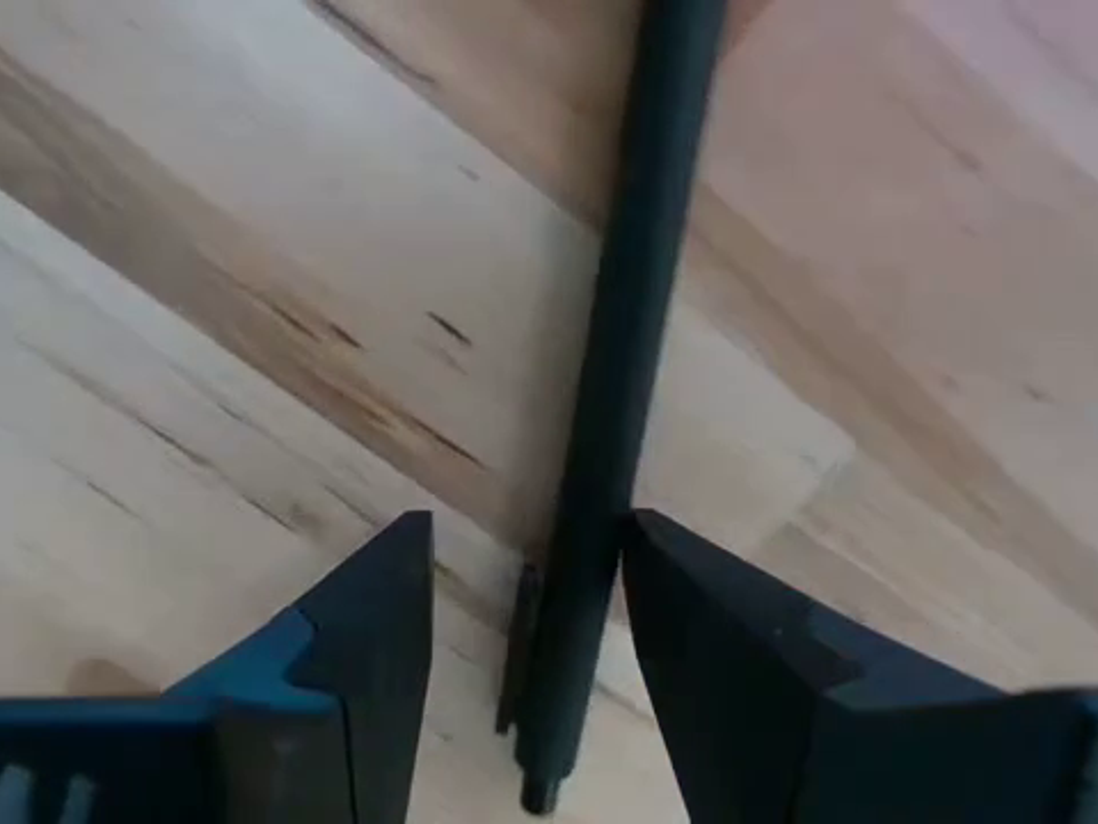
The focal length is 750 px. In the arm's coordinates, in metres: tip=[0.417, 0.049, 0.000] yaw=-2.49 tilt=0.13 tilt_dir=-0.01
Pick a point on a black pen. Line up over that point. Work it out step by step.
Black pen: pixel (623, 344)
Going straight down, the gripper lands at: (540, 532)
Error right in the picture: about 0.011 m
Error up in the picture: about 0.029 m
Picture right, in the arm's axes = (cos(yaw), sin(yaw)) = (cos(-2.49), sin(-2.49)) = (-0.795, -0.606)
Picture up, in the arm's axes = (-sin(yaw), cos(yaw)) = (0.606, -0.795)
Move = error right * picture right + error up * picture up = 0.011 * (-0.795, -0.606) + 0.029 * (0.606, -0.795) = (0.009, -0.030) m
Goal = tip + move = (0.417, 0.049) + (0.009, -0.030) = (0.426, 0.019) m
Length of the move = sqrt(0.009^2 + (-0.030)^2) = 0.031 m
Lined up to begin with (within 0.02 m)? 0.031 >= 0.02, so no
